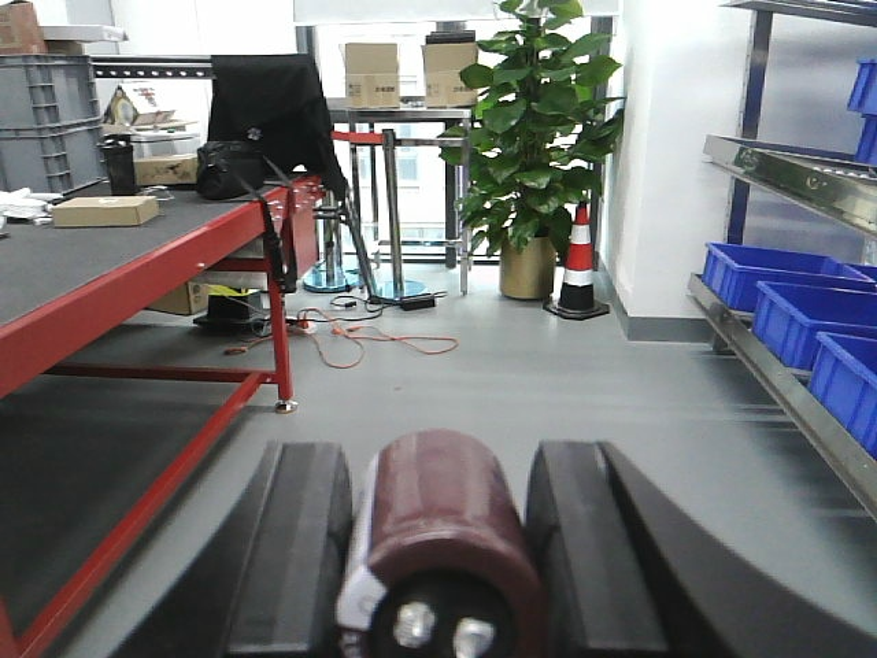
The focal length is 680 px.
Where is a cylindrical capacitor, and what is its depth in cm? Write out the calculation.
Position in the image: (446, 535)
Opposite edges: (351, 543), (526, 543)
Apparent span = 526 - 351 = 175 px
Actual span ≈ 2.3 cm
Distance from the camera = focal length * actual span / apparent span = 680 * 2.3 / 175 = 8.9 cm
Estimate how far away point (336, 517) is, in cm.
9.4
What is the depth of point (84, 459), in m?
2.106
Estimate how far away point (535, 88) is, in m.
3.027
